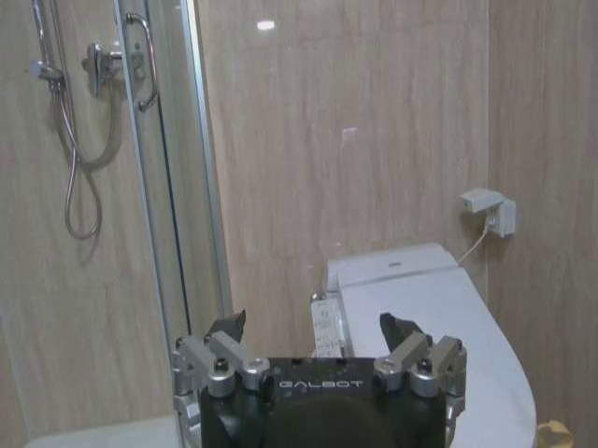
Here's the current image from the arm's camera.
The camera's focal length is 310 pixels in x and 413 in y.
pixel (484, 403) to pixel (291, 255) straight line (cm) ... 72.1
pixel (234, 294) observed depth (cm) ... 118.6
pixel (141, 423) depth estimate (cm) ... 116.7
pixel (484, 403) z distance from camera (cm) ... 62.7
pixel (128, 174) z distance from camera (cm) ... 108.2
